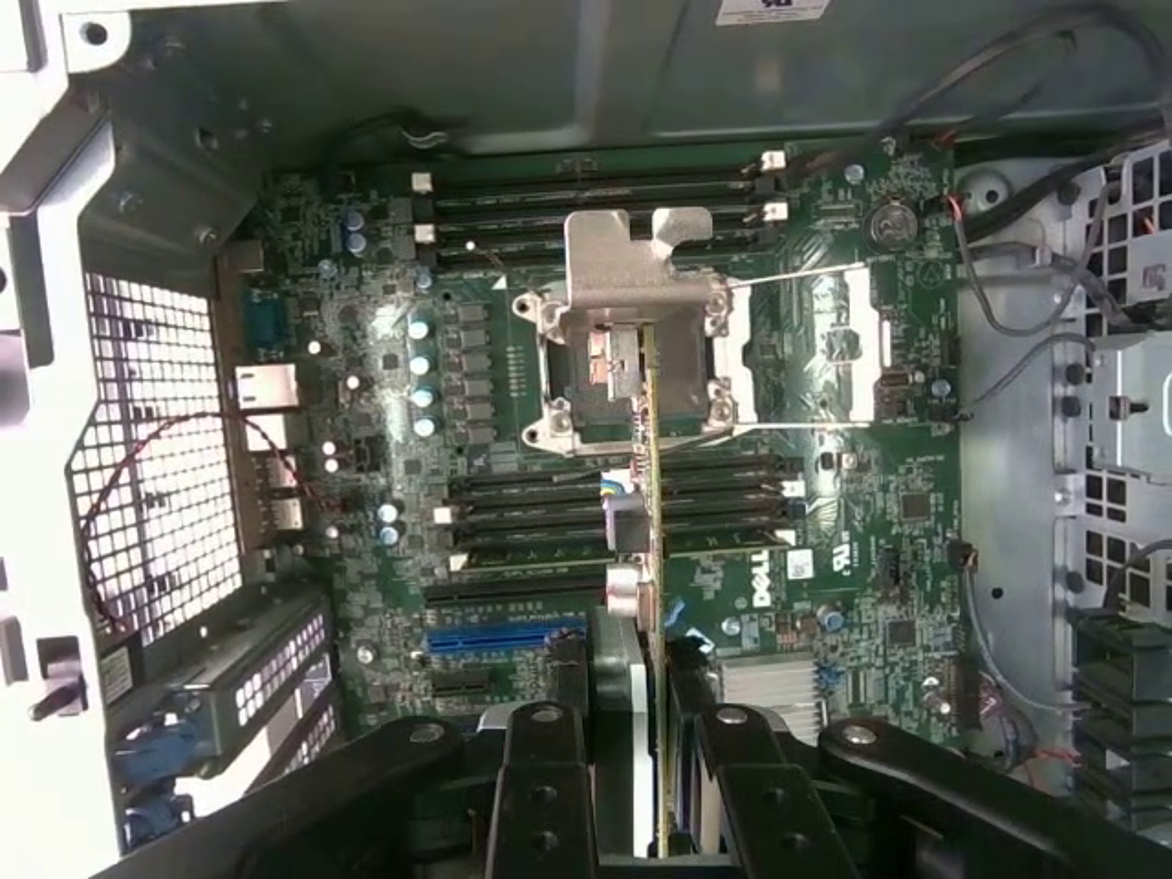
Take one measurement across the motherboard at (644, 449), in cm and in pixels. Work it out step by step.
True size ≈ 30.4 cm
Edges: (256, 465), (957, 437)
Size in pixels = √((957 - 256)² + (465 - 437)²) = 702 px
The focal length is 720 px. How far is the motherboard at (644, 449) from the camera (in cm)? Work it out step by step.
Distance = focal length × true size / size in pixels = 720 × 30.4 / 702 = 31.2 cm
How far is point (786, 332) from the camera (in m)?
0.313
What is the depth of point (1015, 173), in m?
0.327
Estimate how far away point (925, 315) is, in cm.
31.5
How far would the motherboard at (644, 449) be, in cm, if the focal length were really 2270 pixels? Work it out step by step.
Distance = focal length × true size / size in pixels = 2270 × 30.4 / 702 = 98.3 cm
